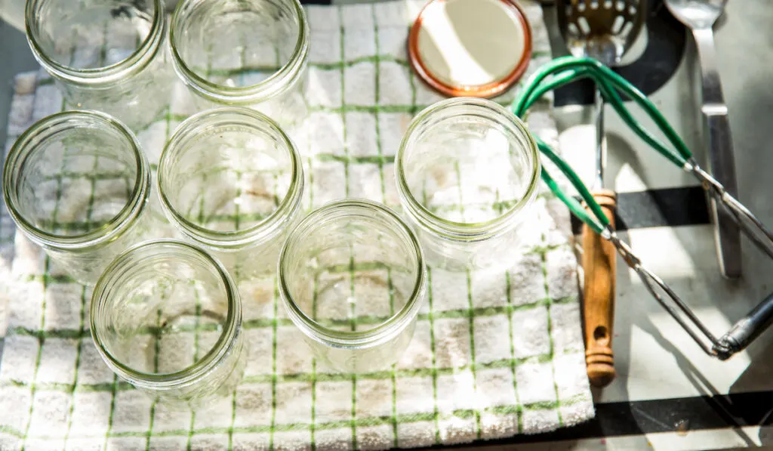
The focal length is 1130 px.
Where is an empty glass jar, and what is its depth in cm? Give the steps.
Position in the image: (468, 181)
Opposite edges: (464, 97), (468, 267)
Span in the image = sqrt((468 - 464)**2 + (267 - 97)**2) = 170 px
Actual span ~ 10.5 cm
Depth = focal length * actual span / span in the image = 1130 * 10.5 / 170 = 69.8 cm
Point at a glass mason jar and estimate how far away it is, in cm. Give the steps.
Position in the image: (353, 285)
Opposite edges: (343, 201), (364, 372)
Span in the image = sqrt((364 - 343)**2 + (372 - 201)**2) = 172 px
Actual span ~ 10.4 cm
Depth = focal length * actual span / span in the image = 1130 * 10.4 / 172 = 68.3 cm
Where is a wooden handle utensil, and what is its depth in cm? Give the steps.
Position in the image: (599, 296)
Opposite edges: (598, 386), (601, 189)
Span in the image = sqrt((601 - 598)**2 + (386 - 189)**2) = 197 px
Actual span ~ 12.0 cm
Depth = focal length * actual span / span in the image = 1130 * 12.0 / 197 = 68.8 cm
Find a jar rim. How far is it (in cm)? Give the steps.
Position in the image: (381, 327)
Opposite edges: (344, 200), (359, 347)
Span in the image = sqrt((359 - 344)**2 + (347 - 200)**2) = 148 px
Actual span ~ 8.2 cm
Depth = focal length * actual span / span in the image = 1130 * 8.2 / 148 = 62.6 cm
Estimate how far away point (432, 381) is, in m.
0.686
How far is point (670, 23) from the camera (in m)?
0.762
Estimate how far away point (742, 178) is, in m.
0.745
